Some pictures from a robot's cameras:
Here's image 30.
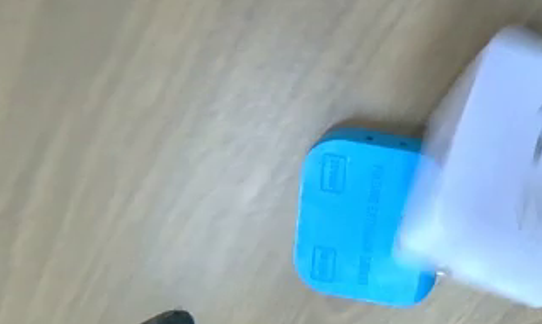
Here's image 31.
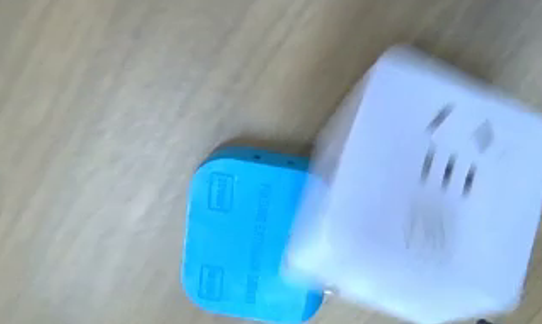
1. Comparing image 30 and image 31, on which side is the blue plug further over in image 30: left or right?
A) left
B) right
B)
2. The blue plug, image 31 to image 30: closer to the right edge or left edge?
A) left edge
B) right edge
B)
